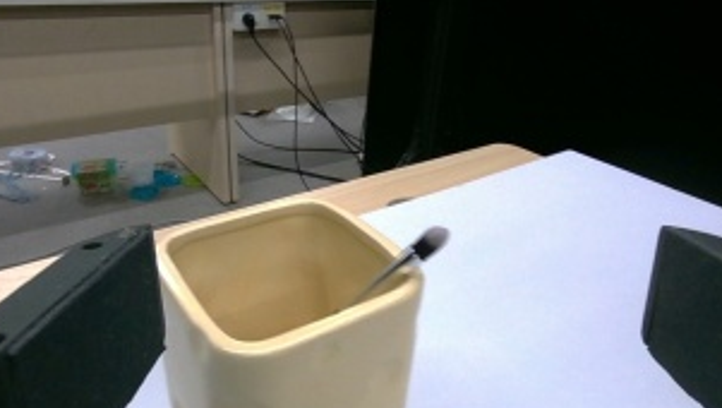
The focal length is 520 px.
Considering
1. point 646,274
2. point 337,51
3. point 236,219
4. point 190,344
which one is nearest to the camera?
point 190,344

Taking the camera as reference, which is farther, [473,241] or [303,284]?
[473,241]

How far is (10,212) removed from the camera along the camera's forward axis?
5.655 feet

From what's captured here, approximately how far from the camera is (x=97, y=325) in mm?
72

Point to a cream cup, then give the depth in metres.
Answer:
(291,363), 0.153 metres

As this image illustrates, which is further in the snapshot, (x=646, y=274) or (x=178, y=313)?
(x=646, y=274)

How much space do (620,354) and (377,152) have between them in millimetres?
1322

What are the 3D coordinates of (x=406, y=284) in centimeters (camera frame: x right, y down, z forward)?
(1.6, 2.8, 18.2)

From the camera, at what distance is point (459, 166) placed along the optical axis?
616 mm

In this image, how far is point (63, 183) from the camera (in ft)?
6.275

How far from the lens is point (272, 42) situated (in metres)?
1.642

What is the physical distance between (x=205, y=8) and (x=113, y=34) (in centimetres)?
26.1

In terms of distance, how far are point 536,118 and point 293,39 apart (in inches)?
32.64

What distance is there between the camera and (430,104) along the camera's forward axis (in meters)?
1.479

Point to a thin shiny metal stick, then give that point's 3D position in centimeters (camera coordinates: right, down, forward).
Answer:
(396, 267), at (1.4, 2.4, 19.5)

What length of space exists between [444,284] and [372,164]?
1.273 m

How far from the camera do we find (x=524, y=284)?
37.9 cm

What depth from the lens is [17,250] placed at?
5.013 feet

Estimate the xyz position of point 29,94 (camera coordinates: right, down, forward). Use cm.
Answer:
(-85.6, -28.3, 134.4)
